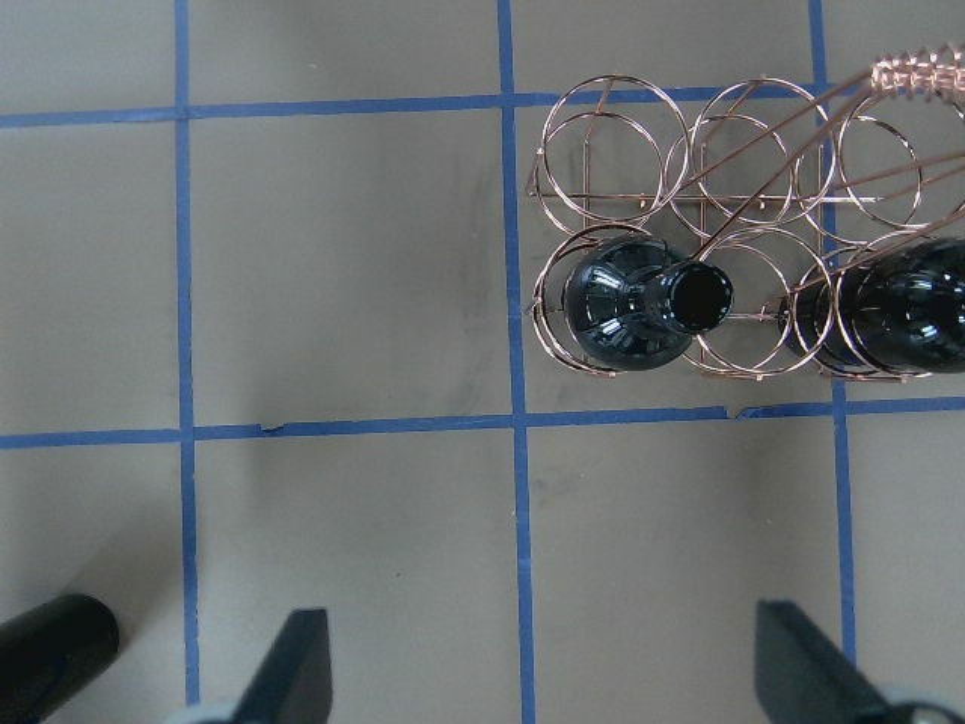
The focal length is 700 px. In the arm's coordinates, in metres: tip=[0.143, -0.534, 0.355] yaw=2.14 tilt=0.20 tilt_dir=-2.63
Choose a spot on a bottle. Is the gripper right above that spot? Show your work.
Bottle: pixel (638, 300)
Where the gripper would land: (499, 481)
Error right in the image ≈ 0.061 m
Error up in the image ≈ 0.097 m
Image right, in the arm's axes = (cos(yaw), sin(yaw)) = (cos(2.14), sin(2.14)) = (-0.539, 0.842)
Image up, in the arm's axes = (-sin(yaw), cos(yaw)) = (-0.842, -0.539)
Move = error right × image right + error up × image up = 0.061 × (-0.539, 0.842) + 0.097 × (-0.842, -0.539) = (-0.115, -0.001) m
Target = tip + move = (0.143, -0.534) + (-0.115, -0.001) = (0.028, -0.535) m
Length of the move = √((-0.115)² + (-0.001)²) = 0.115 m
Lined up (within 0.02 m)? 0.115 ≥ 0.02, so no
